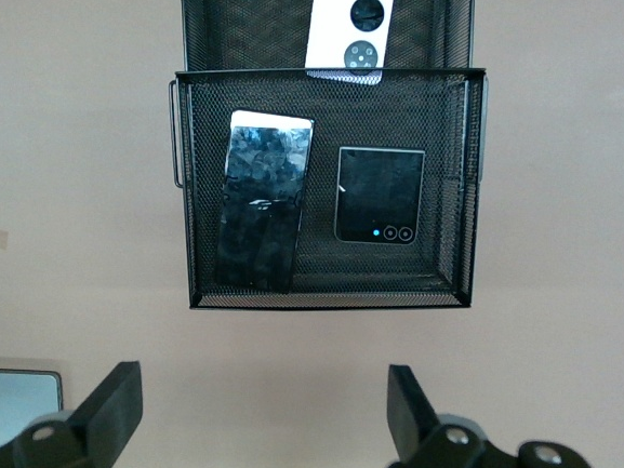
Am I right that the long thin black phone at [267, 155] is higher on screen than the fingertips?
Yes.
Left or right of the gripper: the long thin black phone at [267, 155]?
For the long thin black phone at [267, 155], it's left.
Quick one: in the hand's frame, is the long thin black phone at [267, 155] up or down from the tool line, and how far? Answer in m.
In the tool frame, the vertical correction needed to align with the long thin black phone at [267, 155] is 0.094 m up.
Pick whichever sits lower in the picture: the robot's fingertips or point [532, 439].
In the picture, point [532, 439] appears lower than the robot's fingertips.
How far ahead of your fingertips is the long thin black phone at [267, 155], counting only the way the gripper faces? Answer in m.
0.224 m in the pointing direction.
